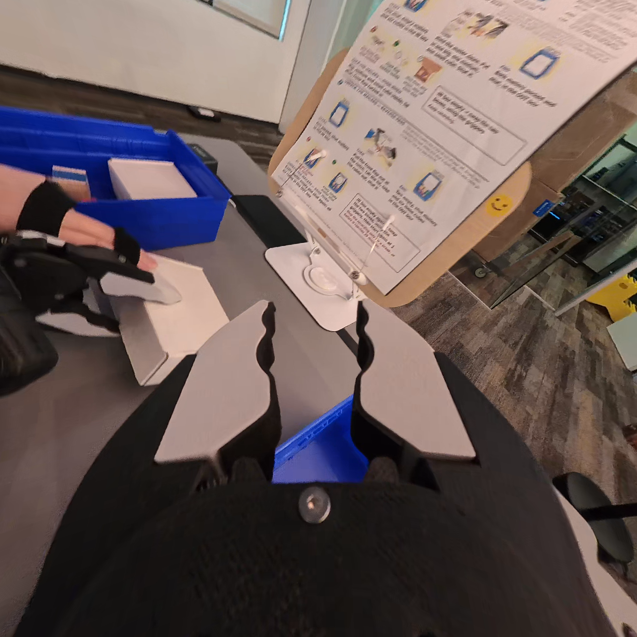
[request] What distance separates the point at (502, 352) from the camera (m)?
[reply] 2.126
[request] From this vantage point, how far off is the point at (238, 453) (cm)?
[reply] 6.6
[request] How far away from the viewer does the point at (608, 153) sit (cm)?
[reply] 404.4
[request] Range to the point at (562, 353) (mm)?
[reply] 2541
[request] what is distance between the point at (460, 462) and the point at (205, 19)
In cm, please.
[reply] 343.6
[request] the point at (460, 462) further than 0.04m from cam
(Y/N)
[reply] Y
